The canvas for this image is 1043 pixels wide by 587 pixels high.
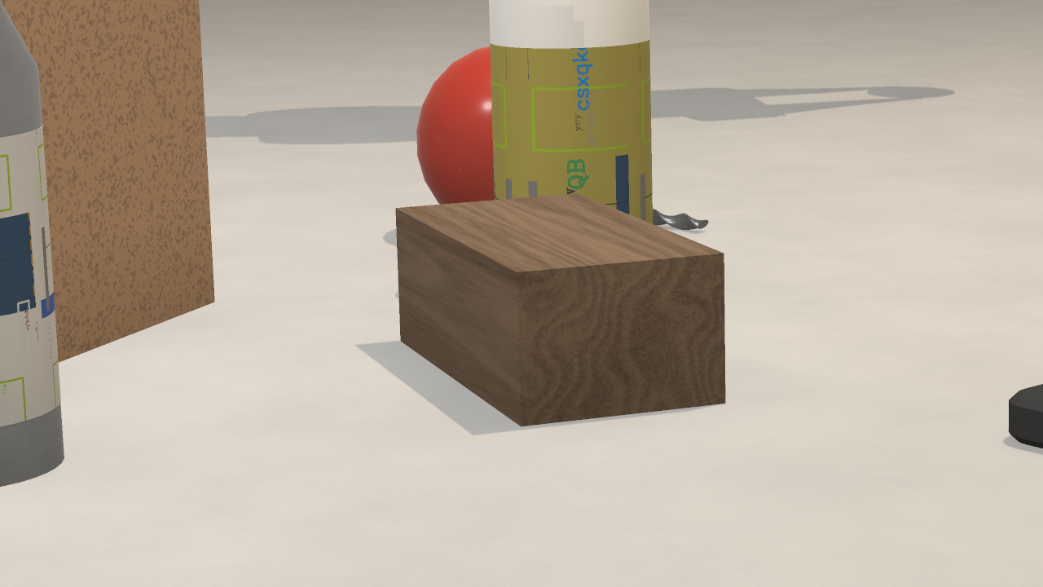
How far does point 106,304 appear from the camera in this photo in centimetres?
74.7

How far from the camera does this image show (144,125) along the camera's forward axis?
2.498ft

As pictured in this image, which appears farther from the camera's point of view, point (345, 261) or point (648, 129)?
point (345, 261)

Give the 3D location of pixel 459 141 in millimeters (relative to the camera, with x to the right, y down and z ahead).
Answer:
(-22, -55, 877)

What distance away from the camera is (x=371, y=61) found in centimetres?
155.5

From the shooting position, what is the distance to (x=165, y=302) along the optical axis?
0.779 m

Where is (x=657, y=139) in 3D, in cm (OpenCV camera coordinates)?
(6.6, -7.4, 116.3)

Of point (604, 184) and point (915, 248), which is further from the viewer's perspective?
point (915, 248)

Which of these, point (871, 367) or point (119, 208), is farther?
point (119, 208)

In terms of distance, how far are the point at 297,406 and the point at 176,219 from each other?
0.459 ft

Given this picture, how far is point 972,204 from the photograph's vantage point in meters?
0.958

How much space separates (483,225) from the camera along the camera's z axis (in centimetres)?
69.8

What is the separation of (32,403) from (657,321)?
0.541 feet

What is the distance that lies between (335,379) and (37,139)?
0.135 m

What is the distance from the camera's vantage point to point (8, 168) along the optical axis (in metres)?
0.582

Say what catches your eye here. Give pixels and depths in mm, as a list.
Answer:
- block (562, 307): 633 mm

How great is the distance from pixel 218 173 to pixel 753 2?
0.909m

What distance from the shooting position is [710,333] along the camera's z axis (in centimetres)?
64.9
